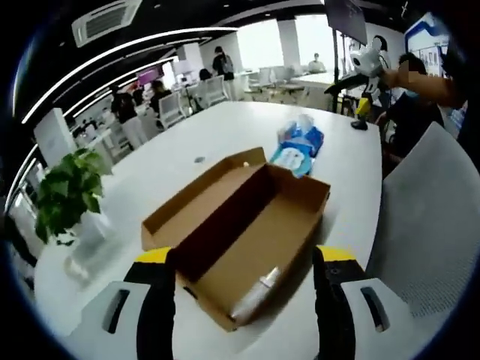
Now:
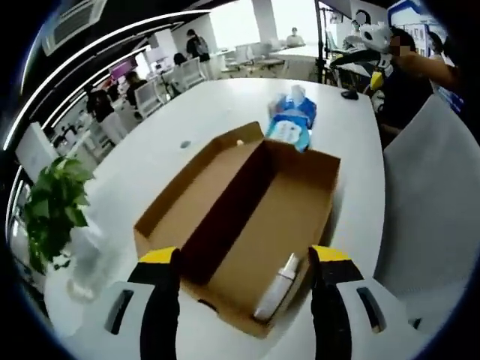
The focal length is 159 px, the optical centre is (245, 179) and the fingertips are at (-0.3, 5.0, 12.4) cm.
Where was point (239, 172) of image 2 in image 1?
[237, 191]
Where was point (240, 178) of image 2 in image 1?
[237, 196]
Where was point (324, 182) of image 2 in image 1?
[314, 206]
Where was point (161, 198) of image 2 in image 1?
[170, 203]
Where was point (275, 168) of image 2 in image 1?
[276, 190]
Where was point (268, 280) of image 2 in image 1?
[250, 287]
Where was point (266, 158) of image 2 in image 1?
[267, 180]
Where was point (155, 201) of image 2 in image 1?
[163, 206]
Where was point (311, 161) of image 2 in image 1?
[304, 186]
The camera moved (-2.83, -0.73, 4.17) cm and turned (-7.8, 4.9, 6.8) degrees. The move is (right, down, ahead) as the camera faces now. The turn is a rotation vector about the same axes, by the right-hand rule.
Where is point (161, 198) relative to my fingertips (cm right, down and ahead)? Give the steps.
Match in image 1: (170, 203)
Lens distortion: small
Corrected for the turn = (170, 203) rotated by (7.8, -4.9, -6.8) degrees = (156, 192)
Parallax in y = 192 − 198 = -6 px, too small to triangulate
Depth ≈ 31.1 cm
Right of the camera ≈ -18.3 cm
Down from the camera ≈ 4.2 cm
From the fingertips = (right, down, depth) − fingertips = (-18.3, 4.2, 31.1) − (-0.3, 5.0, 12.4) = (-18.0, -0.8, 18.7) cm
Between the fingers? no
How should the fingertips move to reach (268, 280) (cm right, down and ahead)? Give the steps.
Match in image 1: (250, 287)
Lens distortion: too large to triangulate
Depth ≈ 21.9 cm
Right of the camera ≈ 3.8 cm
Down from the camera ≈ 16.6 cm
From the fingertips = (right, down, depth) − fingertips = (3.8, 16.6, 21.9) − (-0.3, 5.0, 12.4) = (4.1, 11.6, 9.5) cm
Between the fingers? no
